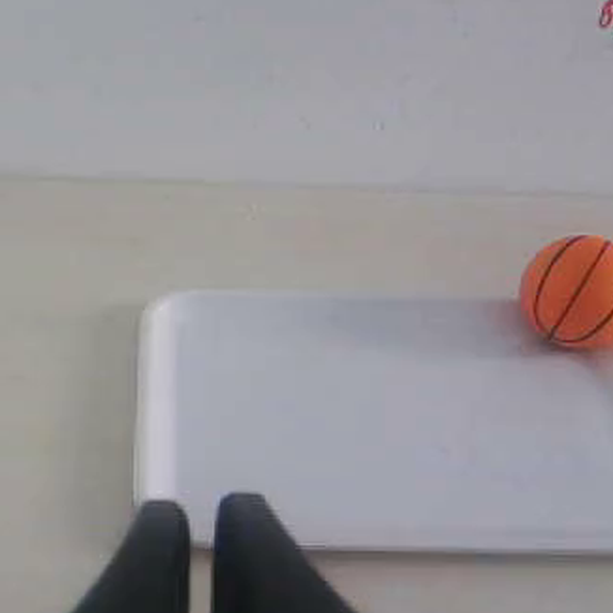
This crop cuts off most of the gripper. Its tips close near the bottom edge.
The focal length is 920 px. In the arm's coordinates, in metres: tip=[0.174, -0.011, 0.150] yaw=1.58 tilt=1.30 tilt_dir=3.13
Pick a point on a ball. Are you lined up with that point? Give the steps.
Ball: pixel (581, 288)
Where the gripper would land, going straight down: below the picture
Offset right in the picture ≈ 0.201 m
Offset up in the picture ≈ 0.326 m
Picture right, in the arm's axes = (cos(yaw), sin(yaw)) = (cos(1.58), sin(1.58)) = (-0.009, 1.000)
Picture up, in the arm's axes = (-sin(yaw), cos(yaw)) = (-1.000, -0.009)
Move = offset right × picture right + offset up × picture up = 0.201 × (-0.009, 1.000) + 0.326 × (-1.000, -0.009) = (-0.328, 0.198) m
Goal = tip + move = (0.174, -0.011) + (-0.328, 0.198) = (-0.154, 0.187) m
Distance to move = √((-0.328)² + 0.198²) = 0.383 m
Lined up (within 0.02 m)? 0.383 ≥ 0.02, so no
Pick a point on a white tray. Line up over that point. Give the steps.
White tray: pixel (431, 495)
Where the gripper would land, going straight down: below the picture
Offset right in the picture ≈ 0.109 m
Offset up in the picture ≈ 0.214 m
Picture right, in the arm's axes = (cos(yaw), sin(yaw)) = (cos(1.58), sin(1.58)) = (-0.009, 1.000)
Picture up, in the arm's axes = (-sin(yaw), cos(yaw)) = (-1.000, -0.009)
Move = offset right × picture right + offset up × picture up = 0.109 × (-0.009, 1.000) + 0.214 × (-1.000, -0.009) = (-0.215, 0.107) m
Goal = tip + move = (0.174, -0.011) + (-0.215, 0.107) = (-0.041, 0.096) m
Distance to move = √((-0.215)² + 0.107²) = 0.240 m
Lined up to begin with (within 0.02 m)? 0.240 ≥ 0.02, so no
